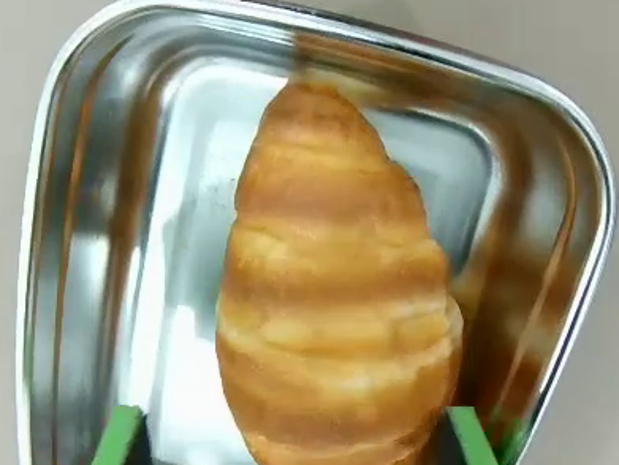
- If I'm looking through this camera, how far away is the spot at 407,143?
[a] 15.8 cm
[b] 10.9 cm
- [a]
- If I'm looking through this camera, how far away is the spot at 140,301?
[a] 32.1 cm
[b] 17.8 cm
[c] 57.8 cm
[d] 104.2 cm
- [b]
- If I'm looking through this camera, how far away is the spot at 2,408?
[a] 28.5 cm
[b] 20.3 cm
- [b]
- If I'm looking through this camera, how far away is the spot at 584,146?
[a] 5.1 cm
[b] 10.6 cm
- [b]
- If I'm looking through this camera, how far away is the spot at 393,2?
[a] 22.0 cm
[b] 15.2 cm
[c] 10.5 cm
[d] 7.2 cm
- [b]
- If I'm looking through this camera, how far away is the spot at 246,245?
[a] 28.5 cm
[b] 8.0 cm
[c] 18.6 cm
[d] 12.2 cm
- [d]
